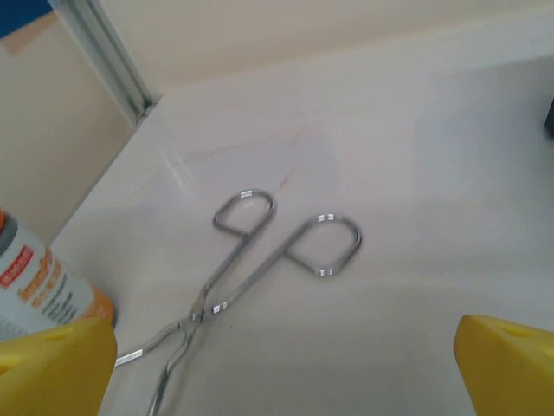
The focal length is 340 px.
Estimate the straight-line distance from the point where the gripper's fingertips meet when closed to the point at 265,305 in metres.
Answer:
0.104

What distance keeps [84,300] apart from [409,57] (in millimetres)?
362

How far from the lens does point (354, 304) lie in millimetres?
180

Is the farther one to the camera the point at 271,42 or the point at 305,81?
the point at 271,42

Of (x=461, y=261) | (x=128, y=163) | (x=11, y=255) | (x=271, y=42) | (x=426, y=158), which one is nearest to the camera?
(x=11, y=255)

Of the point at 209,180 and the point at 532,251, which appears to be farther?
the point at 209,180

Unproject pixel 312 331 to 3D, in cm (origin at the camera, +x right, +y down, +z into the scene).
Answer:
(1.8, 6.4, 17.6)

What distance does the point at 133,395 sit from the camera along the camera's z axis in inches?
6.99

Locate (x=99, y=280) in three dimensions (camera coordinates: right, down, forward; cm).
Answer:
(-12.9, 5.3, 24.5)

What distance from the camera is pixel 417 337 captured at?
0.524ft

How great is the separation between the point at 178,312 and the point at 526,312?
0.183 metres

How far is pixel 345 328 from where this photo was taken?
0.173 meters

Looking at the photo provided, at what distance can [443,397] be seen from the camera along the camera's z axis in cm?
14.1

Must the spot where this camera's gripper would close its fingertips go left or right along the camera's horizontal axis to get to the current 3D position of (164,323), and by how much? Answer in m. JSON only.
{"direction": "left", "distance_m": 0.069}

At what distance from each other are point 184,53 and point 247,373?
42.5cm

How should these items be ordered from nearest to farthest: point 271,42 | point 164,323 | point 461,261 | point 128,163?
point 461,261
point 164,323
point 128,163
point 271,42

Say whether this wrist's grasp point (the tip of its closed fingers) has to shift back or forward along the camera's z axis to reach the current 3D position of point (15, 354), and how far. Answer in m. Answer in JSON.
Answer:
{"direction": "back", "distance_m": 0.021}

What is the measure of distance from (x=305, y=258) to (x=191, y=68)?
1.222 feet

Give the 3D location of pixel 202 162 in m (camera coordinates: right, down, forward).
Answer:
(-0.070, -0.042, 0.319)

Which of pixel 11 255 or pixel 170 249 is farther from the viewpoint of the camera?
pixel 170 249

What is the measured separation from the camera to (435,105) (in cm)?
28.2

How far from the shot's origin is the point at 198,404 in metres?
0.165

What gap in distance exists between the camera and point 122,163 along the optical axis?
36.4cm

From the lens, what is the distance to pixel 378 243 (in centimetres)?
20.2

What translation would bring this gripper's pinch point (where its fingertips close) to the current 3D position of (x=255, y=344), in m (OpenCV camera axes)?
(-0.013, 0.037, 0.086)

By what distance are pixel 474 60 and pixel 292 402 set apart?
33.0 cm

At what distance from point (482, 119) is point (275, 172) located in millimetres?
163
